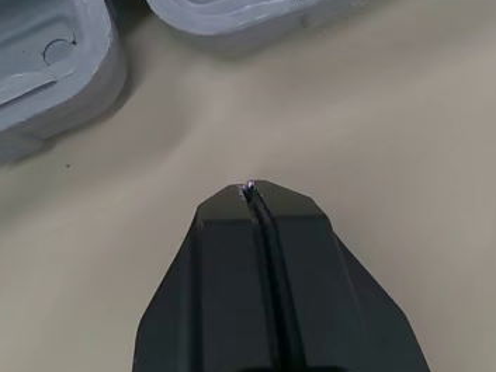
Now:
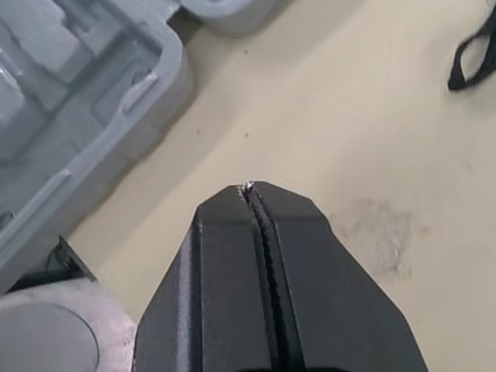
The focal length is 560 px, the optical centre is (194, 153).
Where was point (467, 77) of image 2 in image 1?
out of view
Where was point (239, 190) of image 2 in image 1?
on the gripper
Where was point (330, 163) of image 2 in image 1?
out of view
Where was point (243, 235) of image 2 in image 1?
on the gripper
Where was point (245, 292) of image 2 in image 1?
on the gripper
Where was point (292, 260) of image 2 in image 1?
on the gripper
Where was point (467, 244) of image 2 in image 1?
out of view
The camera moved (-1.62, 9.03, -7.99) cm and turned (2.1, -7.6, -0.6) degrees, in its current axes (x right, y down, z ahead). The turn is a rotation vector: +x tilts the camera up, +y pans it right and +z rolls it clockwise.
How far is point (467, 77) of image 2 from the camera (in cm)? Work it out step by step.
In image 1: out of view, so can't triangulate
Depth ≈ 16.4 cm
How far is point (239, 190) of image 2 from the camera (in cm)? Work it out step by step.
In image 1: it moves with the camera, so can't triangulate
Depth ≈ 9.4 cm
